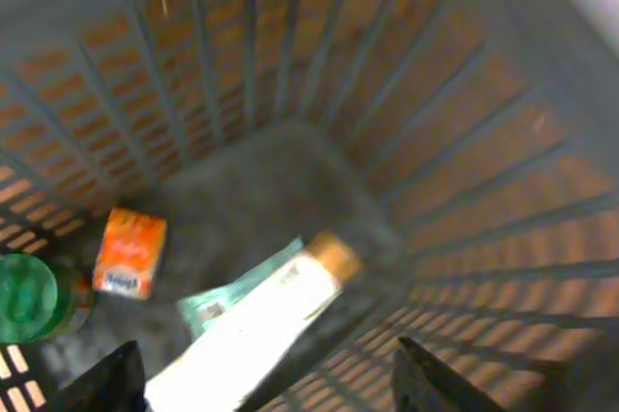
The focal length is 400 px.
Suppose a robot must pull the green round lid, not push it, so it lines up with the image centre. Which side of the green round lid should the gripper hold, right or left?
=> right
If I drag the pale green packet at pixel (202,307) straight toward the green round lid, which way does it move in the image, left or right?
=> left
